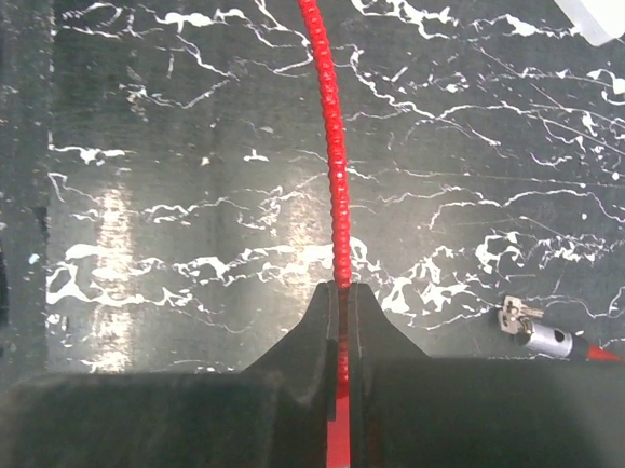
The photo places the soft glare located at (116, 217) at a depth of 32 centimeters.
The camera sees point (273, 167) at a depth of 34 centimeters.
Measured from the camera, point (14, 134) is 31 centimeters away.
